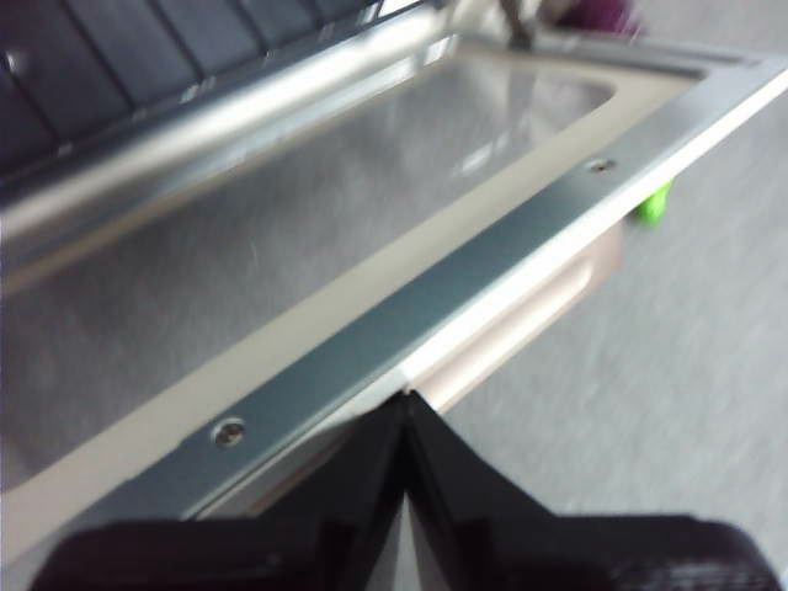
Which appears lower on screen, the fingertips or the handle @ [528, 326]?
The fingertips
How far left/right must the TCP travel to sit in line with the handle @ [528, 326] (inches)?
Right by 1.5 in
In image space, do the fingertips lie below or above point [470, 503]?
Above
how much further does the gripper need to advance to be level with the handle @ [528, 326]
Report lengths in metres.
0.055 m
